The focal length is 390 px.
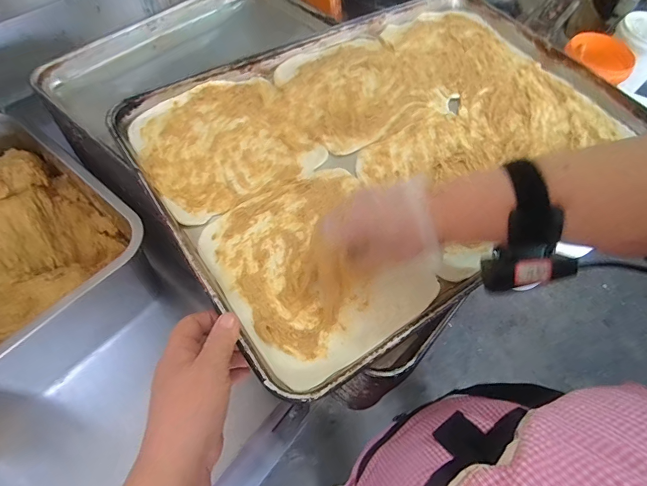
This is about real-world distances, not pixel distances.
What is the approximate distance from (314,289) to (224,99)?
29.0cm

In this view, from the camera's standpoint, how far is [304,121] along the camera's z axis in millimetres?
491

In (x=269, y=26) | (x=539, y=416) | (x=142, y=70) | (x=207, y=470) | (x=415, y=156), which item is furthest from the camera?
(x=269, y=26)

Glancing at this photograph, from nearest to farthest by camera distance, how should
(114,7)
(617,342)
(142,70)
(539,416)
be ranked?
(539,416), (142,70), (114,7), (617,342)

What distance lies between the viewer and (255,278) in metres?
0.371

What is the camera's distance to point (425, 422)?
376mm

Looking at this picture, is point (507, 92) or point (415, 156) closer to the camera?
point (415, 156)

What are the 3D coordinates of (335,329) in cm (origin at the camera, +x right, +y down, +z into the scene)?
(1.1, 7.9, 35.3)

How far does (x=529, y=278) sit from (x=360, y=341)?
0.153 m

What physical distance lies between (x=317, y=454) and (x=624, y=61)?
7.547ft

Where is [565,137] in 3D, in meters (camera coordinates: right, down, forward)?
(0.322, -0.140, 0.504)

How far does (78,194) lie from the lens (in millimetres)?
589

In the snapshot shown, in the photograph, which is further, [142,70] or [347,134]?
[142,70]

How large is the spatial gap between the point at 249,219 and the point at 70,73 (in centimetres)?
37.7

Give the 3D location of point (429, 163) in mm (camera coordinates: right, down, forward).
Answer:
(128, -96, 463)

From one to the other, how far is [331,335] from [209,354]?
0.110 meters

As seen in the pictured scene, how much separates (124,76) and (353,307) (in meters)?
0.511

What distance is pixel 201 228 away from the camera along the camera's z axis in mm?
403

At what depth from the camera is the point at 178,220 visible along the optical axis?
403 millimetres

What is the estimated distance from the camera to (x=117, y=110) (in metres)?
0.457

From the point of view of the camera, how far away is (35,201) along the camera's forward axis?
0.551 m

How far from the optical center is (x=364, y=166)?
45.3 centimetres
